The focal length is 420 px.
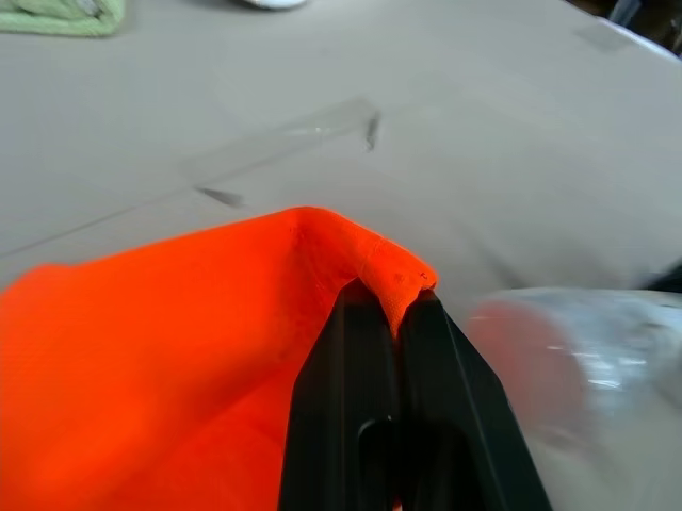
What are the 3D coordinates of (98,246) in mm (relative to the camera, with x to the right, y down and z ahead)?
(-121, -5, 211)

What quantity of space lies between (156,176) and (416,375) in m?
0.232

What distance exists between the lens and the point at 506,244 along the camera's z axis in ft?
0.891

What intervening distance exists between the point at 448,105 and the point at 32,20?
1.062 feet

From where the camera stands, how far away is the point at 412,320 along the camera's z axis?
69 mm

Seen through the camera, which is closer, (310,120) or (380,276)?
(380,276)

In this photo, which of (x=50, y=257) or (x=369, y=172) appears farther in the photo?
(x=369, y=172)

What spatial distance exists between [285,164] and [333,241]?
19.4 cm

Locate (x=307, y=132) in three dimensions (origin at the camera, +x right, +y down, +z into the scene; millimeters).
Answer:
(-23, -88, 302)

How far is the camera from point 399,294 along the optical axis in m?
0.073

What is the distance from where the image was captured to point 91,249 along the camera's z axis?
20.9 cm

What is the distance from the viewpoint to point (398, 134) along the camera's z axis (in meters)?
0.323

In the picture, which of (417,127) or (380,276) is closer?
(380,276)

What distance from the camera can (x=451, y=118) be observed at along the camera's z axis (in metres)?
0.351

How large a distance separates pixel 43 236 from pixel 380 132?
0.743 feet

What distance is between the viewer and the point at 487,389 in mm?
62

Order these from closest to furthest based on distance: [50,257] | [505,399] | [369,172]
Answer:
[505,399]
[50,257]
[369,172]

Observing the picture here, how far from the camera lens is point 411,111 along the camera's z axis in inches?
13.63

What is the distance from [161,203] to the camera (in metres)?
0.238

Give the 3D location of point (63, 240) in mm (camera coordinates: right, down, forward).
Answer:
(-138, -8, 210)

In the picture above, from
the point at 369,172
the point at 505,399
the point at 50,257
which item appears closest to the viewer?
the point at 505,399

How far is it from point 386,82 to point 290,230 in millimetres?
294
